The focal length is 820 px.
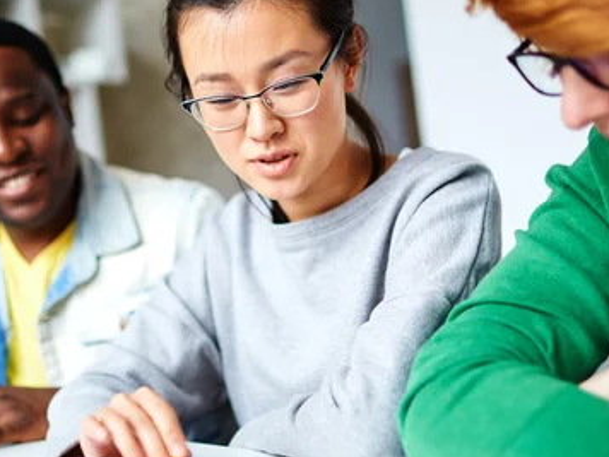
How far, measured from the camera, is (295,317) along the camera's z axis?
4.02 ft

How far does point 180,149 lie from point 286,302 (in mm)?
3176

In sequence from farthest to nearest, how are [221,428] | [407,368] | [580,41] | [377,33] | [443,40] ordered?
[377,33] → [443,40] → [221,428] → [407,368] → [580,41]

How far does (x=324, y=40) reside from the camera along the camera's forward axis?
115 centimetres

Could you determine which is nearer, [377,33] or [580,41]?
[580,41]

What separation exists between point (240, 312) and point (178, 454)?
0.50 m

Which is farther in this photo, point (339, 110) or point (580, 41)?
point (339, 110)

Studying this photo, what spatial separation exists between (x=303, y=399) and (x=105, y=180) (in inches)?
39.1

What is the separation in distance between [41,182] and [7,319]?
31 cm

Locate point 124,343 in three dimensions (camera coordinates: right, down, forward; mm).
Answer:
(-282, 179, 1261)

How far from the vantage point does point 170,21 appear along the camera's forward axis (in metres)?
1.20

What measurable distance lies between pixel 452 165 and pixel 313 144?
0.19m

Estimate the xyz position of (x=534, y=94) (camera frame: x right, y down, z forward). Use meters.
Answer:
(0.52, -0.30, 1.92)

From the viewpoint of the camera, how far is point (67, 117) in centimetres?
184

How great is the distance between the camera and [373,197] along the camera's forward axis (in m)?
1.21

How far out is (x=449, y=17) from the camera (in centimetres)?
214

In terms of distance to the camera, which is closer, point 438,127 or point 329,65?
point 329,65

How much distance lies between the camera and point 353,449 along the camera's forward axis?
2.82 feet

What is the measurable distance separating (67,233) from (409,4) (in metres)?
1.09

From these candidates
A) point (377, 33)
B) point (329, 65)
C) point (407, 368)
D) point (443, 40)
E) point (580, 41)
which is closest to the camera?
point (580, 41)

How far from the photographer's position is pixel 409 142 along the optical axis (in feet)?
16.0

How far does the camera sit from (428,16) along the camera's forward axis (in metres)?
2.19

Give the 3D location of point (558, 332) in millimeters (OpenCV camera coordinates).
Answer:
(259, 107, 855)
